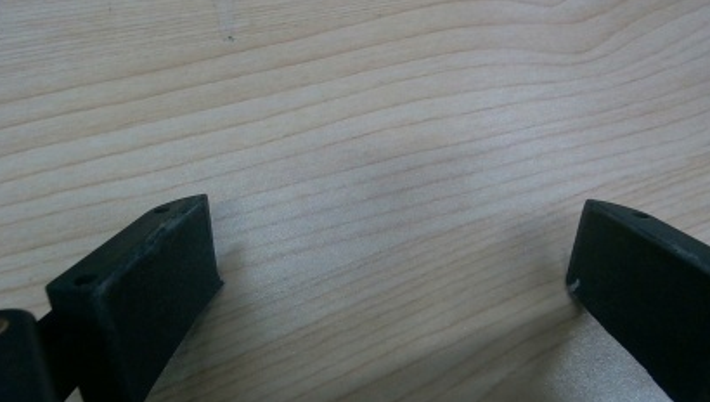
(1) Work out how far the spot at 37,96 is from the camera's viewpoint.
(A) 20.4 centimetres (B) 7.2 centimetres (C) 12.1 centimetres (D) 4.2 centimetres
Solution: (C)
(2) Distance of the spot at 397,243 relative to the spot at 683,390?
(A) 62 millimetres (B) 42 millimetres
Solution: (A)
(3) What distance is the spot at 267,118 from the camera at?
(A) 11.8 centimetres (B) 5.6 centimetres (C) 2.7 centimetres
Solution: (A)
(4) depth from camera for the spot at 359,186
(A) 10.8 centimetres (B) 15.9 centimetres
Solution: (A)
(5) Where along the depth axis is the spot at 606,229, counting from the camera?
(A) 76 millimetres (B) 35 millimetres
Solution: (A)
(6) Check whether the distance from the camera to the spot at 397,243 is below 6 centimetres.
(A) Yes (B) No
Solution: (B)
